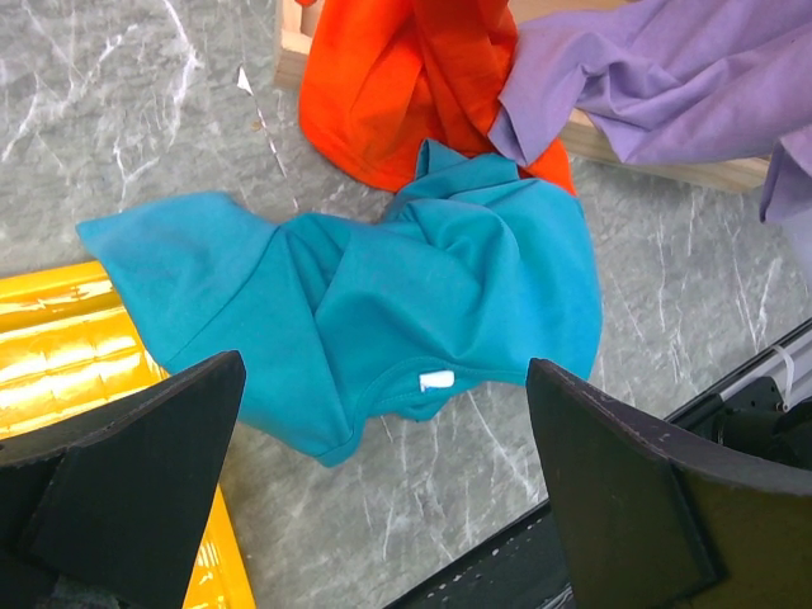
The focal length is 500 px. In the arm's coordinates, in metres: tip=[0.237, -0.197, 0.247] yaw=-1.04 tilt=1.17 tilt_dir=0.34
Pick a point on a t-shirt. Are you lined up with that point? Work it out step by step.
T-shirt: pixel (419, 286)
Spot straight below the gripper: (285, 399)
Error right in the picture ≈ 0.080 m
Error up in the picture ≈ 0.076 m
Picture right, in the arm's axes = (cos(yaw), sin(yaw)) = (cos(-1.04), sin(-1.04)) = (0.506, -0.862)
Picture up, in the arm's axes = (-sin(yaw), cos(yaw)) = (0.862, 0.506)
Move = error right × picture right + error up × picture up = 0.080 × (0.506, -0.862) + 0.076 × (0.862, 0.506) = (0.106, -0.031) m
New position = tip + move = (0.237, -0.197) + (0.106, -0.031) = (0.343, -0.228) m
Distance to move = √(0.106² + (-0.031)²) = 0.110 m
Lined up (within 0.02 m)? 0.110 ≥ 0.02, so no
